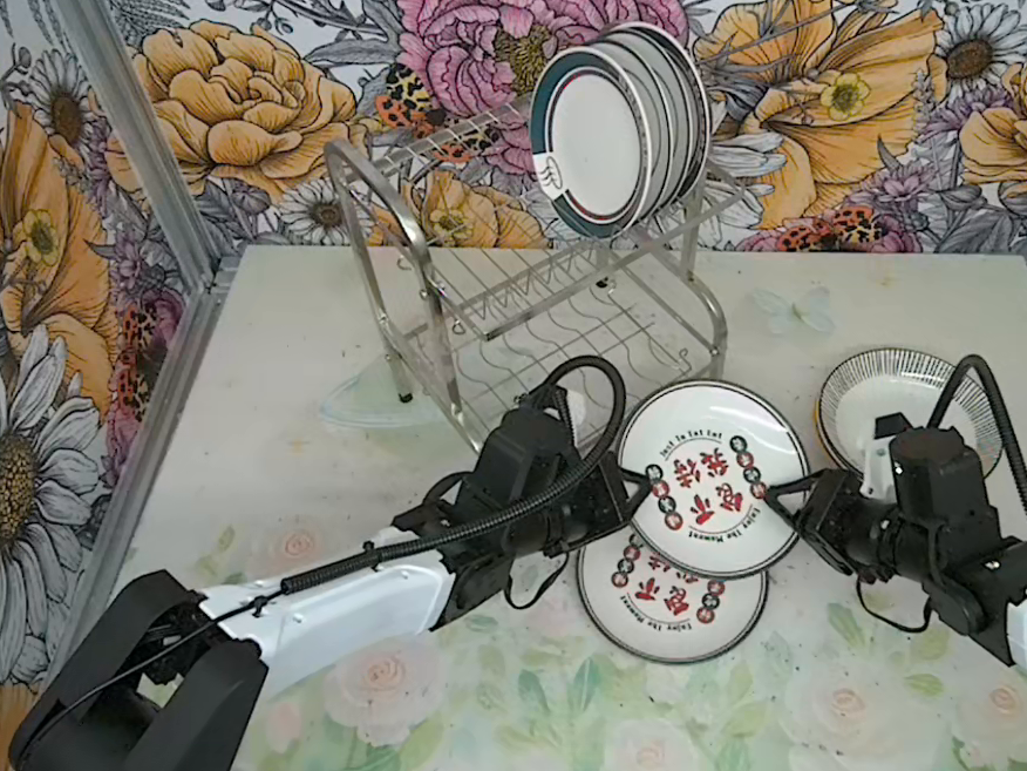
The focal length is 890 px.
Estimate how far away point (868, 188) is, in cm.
119.3
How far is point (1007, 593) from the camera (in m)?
0.61
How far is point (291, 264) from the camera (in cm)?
125.3
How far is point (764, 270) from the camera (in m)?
1.25
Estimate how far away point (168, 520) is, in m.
1.01
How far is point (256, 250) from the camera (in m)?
1.26
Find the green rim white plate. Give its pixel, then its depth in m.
(603, 146), 0.809 m
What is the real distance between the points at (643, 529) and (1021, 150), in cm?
73.1
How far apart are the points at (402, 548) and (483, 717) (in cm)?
32.5
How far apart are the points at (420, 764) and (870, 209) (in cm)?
88.2
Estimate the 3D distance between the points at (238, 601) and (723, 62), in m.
0.81
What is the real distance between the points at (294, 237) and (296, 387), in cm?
25.7
